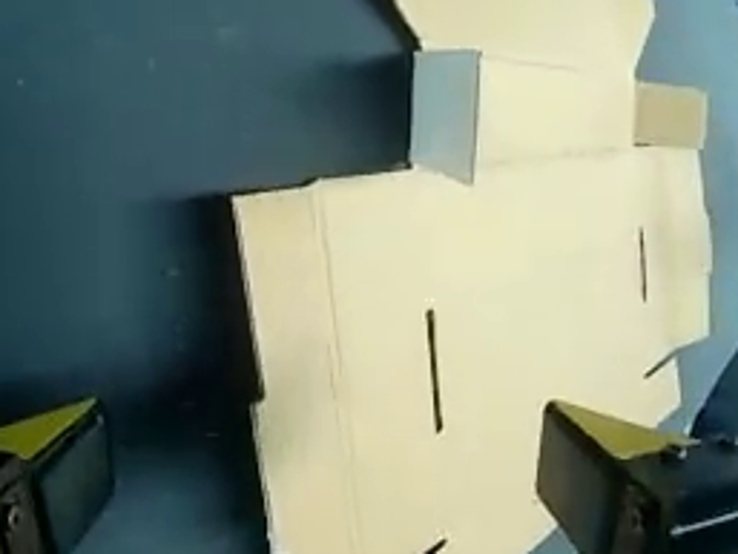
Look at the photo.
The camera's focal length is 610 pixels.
The real-world distance between point column 460, row 325 and point column 627, row 383 is approximately 17.3 centimeters.
In camera coordinates, point column 460, row 325 has a depth of 21.5 centimeters.
The camera sees point column 176, row 12 at a depth of 13.3 centimeters.
